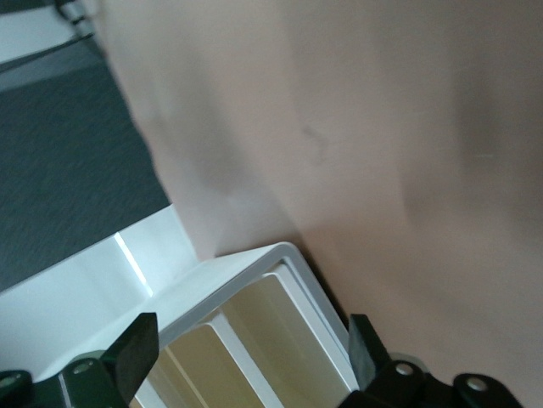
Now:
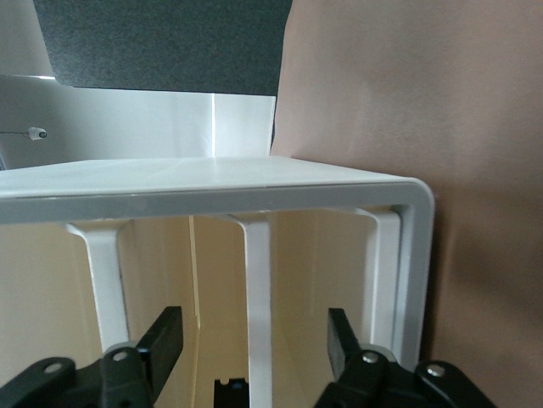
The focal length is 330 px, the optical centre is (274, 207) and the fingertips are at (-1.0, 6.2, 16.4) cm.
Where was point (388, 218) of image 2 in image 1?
[280, 269]
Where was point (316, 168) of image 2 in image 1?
[232, 262]
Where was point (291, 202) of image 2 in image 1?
[226, 294]
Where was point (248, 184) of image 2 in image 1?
[198, 301]
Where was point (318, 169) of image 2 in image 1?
[233, 262]
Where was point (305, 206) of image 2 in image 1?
[235, 291]
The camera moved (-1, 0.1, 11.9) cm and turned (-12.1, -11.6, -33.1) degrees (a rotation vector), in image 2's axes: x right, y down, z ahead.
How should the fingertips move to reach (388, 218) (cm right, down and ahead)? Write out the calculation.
Match in image 1: (280, 269)
Lens distortion: small
Corrected for the turn = (280, 269) rotated by (12.1, 11.6, 33.1) degrees = (328, 215)
Shift in x = 328 - 388 = -60 px
Pixels from centre = 328 - 274 = 54 px
Depth = (focal length · move right - pixels from centre · move ahead) / shift = (330 · (-1) - 54 · 11.9) / (-60) = (-330 - 642.6) / (-60) = -972.6 / (-60) = 16.2 cm
Right of the camera = (x - centre x) · depth / focal length = (388 - 274) · 16.2 / 330 = 5.6 cm
Down from the camera = (y - centre y) · depth / focal length = (218 - 207) · 16.2 / 330 = 0.5 cm
From the fingertips = (right, down, depth) - fingertips = (5.6, 0.5, 16.2) - (-1.0, 6.2, 16.4) = (6.6, -5.7, -0.2) cm
Between the fingers? no
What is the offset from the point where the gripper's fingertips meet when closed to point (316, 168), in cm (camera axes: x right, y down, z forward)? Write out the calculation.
Match in image 1: (232, 262)
Lens distortion: small
Corrected for the turn = (232, 262) rotated by (12.1, 11.6, 33.1) degrees = (292, 183)
Shift in x = 292 - 316 = -24 px
Pixels from centre = 292 - 274 = 18 px
Depth = (focal length · move right - pixels from centre · move ahead) / shift = (330 · (-1) - 18 · 11.9) / (-24) = (-330 - 214.2) / (-24) = -544.2 / (-24) = 22.7 cm
Right of the camera = (x - centre x) · depth / focal length = (316 - 274) · 22.7 / 330 = 2.9 cm
Down from the camera = (y - centre y) · depth / focal length = (168 - 207) · 22.7 / 330 = -2.7 cm
From the fingertips = (right, down, depth) - fingertips = (2.9, -2.7, 22.7) - (-1.0, 6.2, 16.4) = (3.9, -8.9, 6.3) cm
Between the fingers? no
